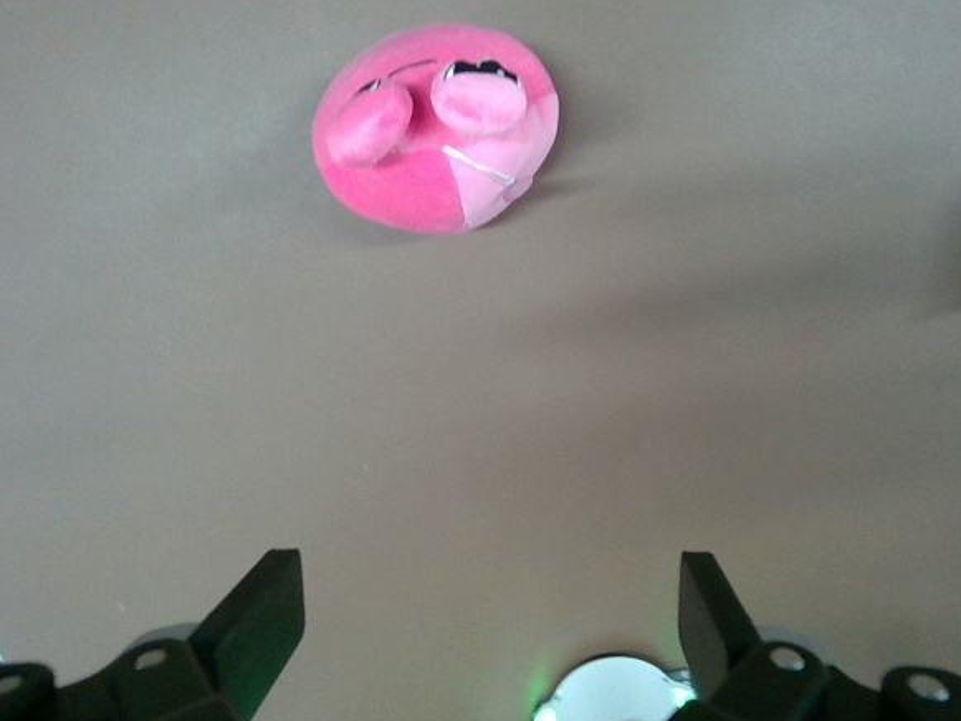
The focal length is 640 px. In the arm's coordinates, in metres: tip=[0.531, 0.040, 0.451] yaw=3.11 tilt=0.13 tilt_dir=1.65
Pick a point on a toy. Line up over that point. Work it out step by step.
Toy: at (439, 129)
Where the gripper would land: (515, 311)
Offset right in the picture ≈ -0.043 m
Offset up in the picture ≈ 0.146 m
Picture right, in the arm's axes = (cos(yaw), sin(yaw)) = (cos(3.11), sin(3.11)) = (-1.000, 0.032)
Picture up, in the arm's axes = (-sin(yaw), cos(yaw)) = (-0.032, -1.000)
Move = offset right * picture right + offset up * picture up = -0.043 * (-1.000, 0.032) + 0.146 * (-0.032, -1.000) = (0.038, -0.147) m
Target = tip + move = (0.531, 0.040) + (0.038, -0.147) = (0.569, -0.107) m
Distance to move = sqrt(0.038^2 + (-0.147)^2) = 0.152 m
Lined up already (within 0.02 m)? 0.152 >= 0.02, so no
